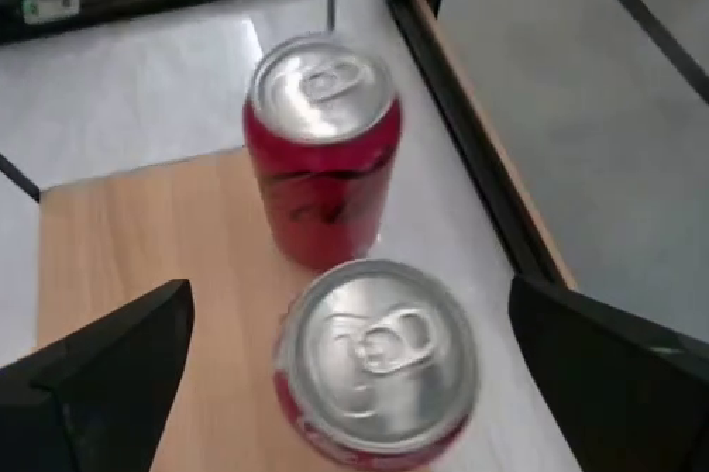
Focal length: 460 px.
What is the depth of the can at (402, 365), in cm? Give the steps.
Real size ≈ 5.8 cm
Endpoints: (275, 365), (477, 365)
Size in the image = 477 - 275 = 202 px
Distance = focal length × real size / size in the image = 460 × 5.8 / 202 = 13.2 cm
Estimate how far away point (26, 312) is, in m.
0.318
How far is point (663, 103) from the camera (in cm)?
127.8
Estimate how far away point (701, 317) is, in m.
1.001
